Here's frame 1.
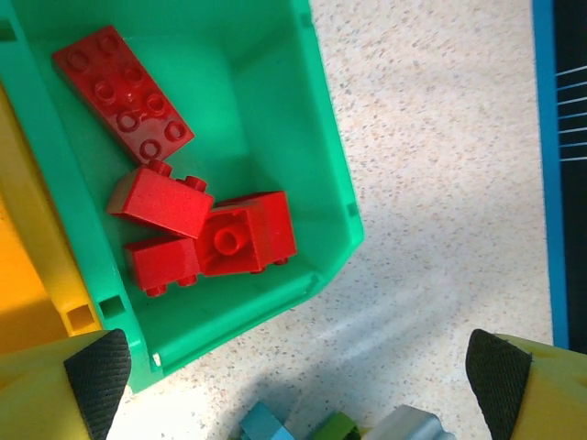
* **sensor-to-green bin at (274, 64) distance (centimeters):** 17.7
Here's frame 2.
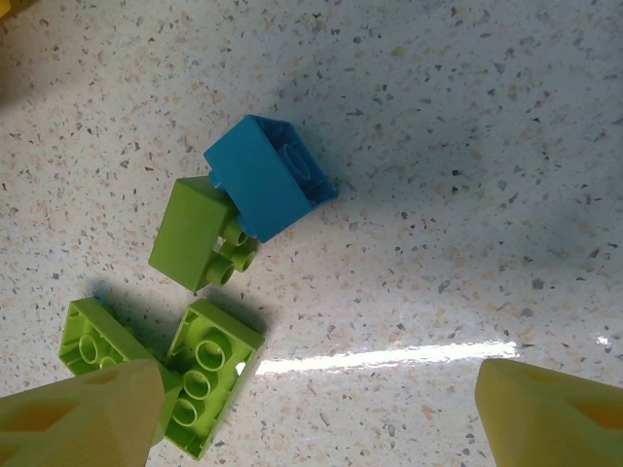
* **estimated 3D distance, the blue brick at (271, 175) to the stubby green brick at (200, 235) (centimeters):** 3.0
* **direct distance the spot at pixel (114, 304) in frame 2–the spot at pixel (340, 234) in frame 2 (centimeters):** 11.2
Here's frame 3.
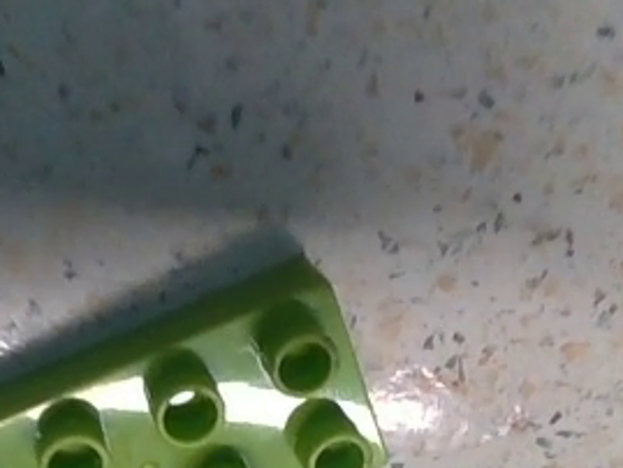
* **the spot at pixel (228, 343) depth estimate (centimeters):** 11.9
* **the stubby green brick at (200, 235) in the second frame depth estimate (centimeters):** 11.6
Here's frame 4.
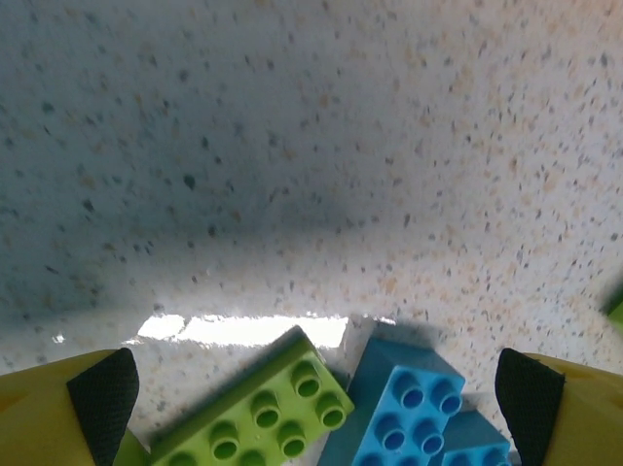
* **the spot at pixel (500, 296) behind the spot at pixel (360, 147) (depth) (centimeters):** 3.2
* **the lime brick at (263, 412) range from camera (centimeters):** 12.3
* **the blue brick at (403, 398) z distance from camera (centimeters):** 12.7
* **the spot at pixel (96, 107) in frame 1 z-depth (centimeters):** 16.5
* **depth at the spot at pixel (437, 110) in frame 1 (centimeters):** 32.6
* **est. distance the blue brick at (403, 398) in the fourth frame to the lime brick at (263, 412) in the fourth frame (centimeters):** 4.7
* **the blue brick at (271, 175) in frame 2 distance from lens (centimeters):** 10.6
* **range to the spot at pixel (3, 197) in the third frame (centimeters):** 11.2
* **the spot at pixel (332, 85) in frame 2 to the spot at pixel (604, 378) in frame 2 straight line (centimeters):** 13.0
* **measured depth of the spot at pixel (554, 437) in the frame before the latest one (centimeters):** 15.4
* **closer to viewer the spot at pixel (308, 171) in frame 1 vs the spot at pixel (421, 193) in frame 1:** spot at pixel (308, 171) in frame 1
